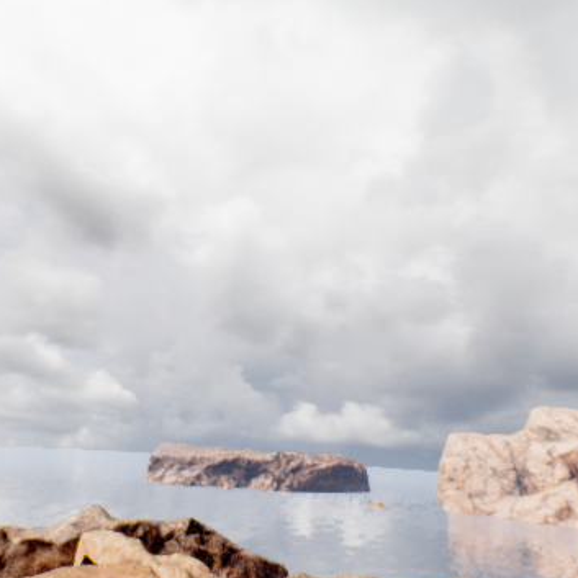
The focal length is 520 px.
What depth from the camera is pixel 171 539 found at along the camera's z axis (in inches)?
2851

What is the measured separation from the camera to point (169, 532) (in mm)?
72631

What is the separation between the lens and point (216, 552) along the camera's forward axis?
251 feet

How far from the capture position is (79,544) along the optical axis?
61056mm

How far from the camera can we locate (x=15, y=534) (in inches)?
2454

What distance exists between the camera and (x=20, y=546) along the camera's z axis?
184ft
